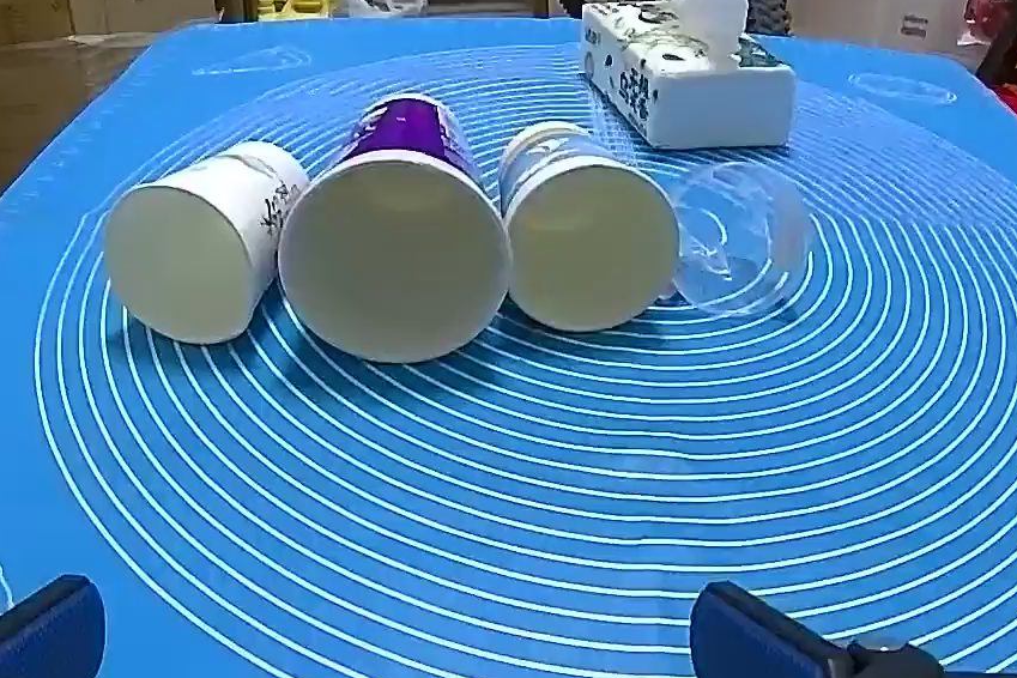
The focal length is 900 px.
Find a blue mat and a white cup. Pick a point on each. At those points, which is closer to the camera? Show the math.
Blue mat: at (520, 501), depth ≈ 27.5 cm
White cup: at (197, 248), depth ≈ 32.2 cm
Depths: 27.5 < 32.2
Closer: blue mat
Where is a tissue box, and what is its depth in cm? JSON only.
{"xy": [688, 70], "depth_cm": 44.0}
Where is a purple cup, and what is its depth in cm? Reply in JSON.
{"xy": [397, 244], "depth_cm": 30.5}
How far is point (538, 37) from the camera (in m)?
0.629
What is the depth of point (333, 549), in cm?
26.3
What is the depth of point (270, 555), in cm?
26.2
